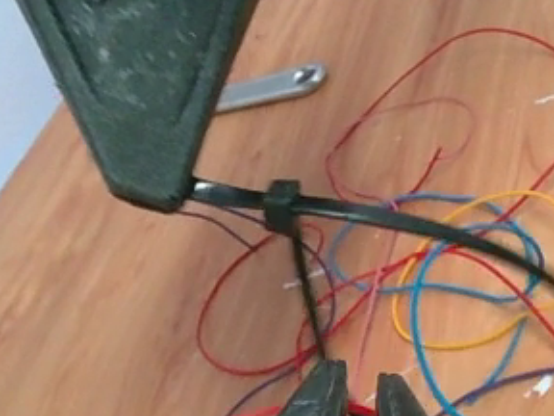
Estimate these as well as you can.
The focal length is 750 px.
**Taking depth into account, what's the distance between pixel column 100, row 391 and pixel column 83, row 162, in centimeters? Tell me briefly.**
The distance from pixel column 100, row 391 to pixel column 83, row 162 is 29.0 centimeters.

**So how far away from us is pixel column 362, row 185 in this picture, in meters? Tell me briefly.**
Relative to the camera, pixel column 362, row 185 sits at a depth of 0.388 meters.

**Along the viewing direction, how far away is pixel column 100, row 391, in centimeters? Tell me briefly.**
The camera sees pixel column 100, row 391 at a depth of 40.0 centimeters.

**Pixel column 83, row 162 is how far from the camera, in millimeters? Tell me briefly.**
The depth of pixel column 83, row 162 is 649 millimeters.

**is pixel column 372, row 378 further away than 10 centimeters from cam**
Yes

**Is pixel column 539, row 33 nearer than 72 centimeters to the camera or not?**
Yes

